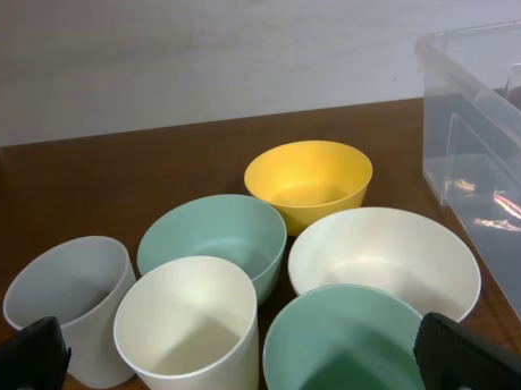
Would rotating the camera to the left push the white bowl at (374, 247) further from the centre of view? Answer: yes
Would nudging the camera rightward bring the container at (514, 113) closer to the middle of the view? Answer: yes
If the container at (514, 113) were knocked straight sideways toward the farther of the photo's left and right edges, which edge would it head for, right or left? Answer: left
